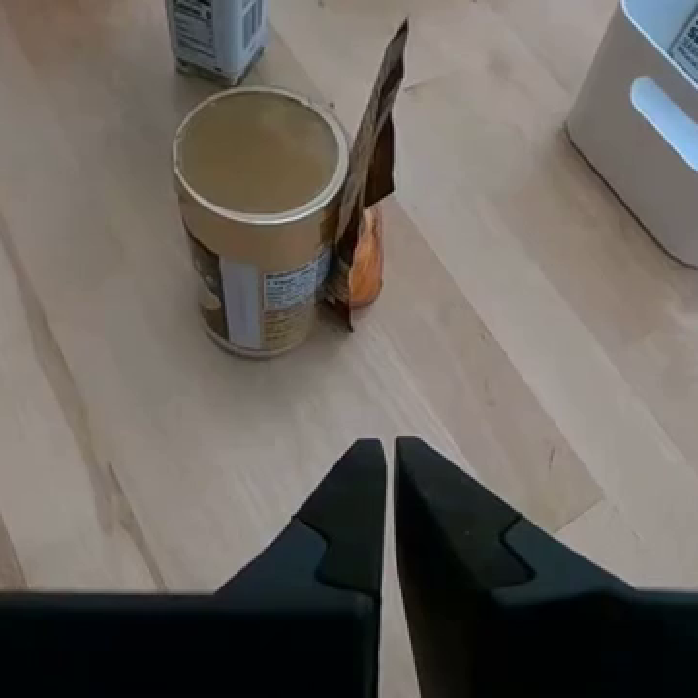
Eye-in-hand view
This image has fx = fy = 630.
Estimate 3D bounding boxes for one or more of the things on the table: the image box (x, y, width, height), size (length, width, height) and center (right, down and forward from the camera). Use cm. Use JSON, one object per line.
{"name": "brown cardboard canister", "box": [173, 87, 176, 270], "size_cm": [6.0, 5.5, 10.9], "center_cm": [-3.6, -3.9, 25.4]}

